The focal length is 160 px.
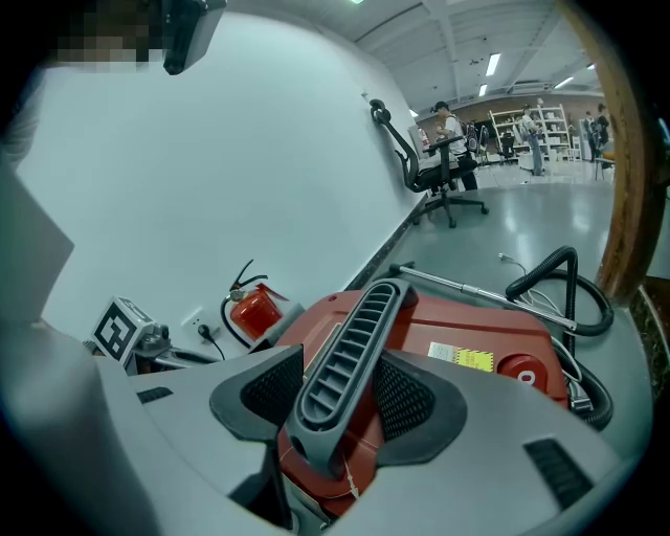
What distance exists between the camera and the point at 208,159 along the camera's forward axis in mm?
378

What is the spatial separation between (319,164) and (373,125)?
2.855 ft

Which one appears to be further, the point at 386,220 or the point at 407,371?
the point at 386,220

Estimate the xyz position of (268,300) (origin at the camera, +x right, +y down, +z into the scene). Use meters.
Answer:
(-0.199, 0.093, 0.437)

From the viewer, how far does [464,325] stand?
98 millimetres

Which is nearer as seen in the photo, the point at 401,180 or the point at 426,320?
the point at 426,320

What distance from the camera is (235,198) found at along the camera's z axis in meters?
0.46

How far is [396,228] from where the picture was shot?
1.22m

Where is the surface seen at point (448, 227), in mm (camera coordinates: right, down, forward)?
(883, -328, 1072)

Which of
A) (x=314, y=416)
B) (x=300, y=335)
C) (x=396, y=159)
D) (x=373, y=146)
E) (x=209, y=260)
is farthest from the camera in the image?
(x=396, y=159)

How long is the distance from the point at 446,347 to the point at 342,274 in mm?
724

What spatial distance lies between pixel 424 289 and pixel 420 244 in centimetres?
49.4

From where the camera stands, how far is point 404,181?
1359 millimetres

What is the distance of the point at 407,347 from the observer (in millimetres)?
108

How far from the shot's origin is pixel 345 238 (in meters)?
0.83

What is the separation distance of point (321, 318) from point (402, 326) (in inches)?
3.40

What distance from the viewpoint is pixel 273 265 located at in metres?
0.57
